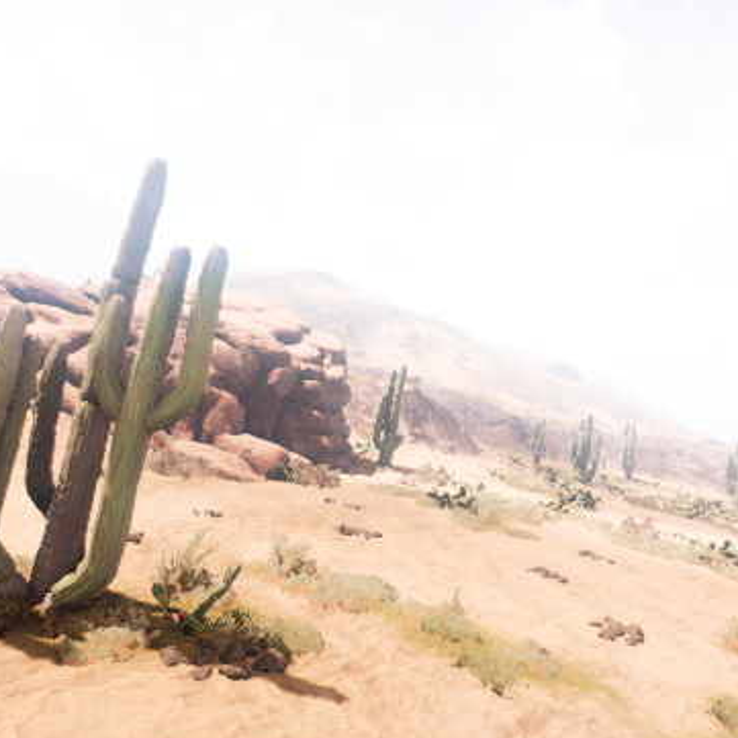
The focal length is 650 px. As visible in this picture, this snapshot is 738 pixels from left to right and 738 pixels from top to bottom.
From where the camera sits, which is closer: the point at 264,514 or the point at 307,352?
the point at 264,514

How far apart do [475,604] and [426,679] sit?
2569mm

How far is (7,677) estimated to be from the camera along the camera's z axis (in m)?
4.44

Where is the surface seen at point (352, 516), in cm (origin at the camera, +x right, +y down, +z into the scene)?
(-28, 253, 1218)

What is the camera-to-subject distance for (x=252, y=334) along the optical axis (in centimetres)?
1842

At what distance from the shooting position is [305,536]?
9757 mm

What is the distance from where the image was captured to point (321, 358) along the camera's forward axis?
70.8 feet

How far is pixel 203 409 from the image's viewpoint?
54.4 ft

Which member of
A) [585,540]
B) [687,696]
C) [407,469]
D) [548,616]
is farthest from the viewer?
[407,469]

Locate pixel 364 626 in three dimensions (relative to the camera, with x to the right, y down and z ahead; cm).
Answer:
(-3, 241, 673)

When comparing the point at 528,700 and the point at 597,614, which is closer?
the point at 528,700

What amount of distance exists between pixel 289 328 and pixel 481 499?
799cm

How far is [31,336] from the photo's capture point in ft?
17.9

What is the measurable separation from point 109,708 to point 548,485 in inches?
1080

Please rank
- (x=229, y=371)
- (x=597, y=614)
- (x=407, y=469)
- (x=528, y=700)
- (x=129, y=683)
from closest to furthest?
(x=129, y=683) → (x=528, y=700) → (x=597, y=614) → (x=229, y=371) → (x=407, y=469)

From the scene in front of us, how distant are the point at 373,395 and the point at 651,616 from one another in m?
26.5

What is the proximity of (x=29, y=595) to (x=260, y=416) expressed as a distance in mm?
12124

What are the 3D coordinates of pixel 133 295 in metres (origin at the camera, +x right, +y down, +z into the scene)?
(-2.18, -0.71, 6.09)

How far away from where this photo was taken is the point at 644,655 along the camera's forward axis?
24.7 feet

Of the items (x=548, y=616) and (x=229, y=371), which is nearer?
(x=548, y=616)

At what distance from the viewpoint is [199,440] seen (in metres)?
16.2

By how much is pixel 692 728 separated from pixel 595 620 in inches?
105

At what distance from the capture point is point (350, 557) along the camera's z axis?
29.6 ft
